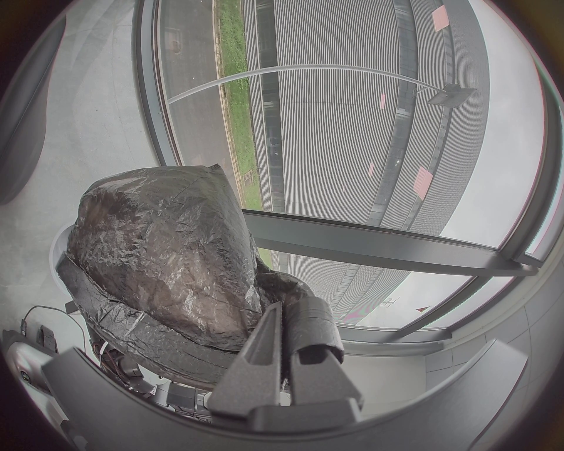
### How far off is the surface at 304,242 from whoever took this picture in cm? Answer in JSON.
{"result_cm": 57.2}

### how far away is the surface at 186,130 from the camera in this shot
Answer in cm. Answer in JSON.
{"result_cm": 52.5}

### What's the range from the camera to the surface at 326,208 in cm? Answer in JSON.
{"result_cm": 64.4}

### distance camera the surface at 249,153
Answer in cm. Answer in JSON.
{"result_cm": 61.5}

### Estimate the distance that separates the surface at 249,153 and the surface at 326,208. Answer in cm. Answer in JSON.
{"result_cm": 41.3}

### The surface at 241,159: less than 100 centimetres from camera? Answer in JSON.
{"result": true}

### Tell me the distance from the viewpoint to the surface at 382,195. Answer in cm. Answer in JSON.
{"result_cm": 60.6}

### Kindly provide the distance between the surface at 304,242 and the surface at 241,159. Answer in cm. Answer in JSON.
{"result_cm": 44.1}

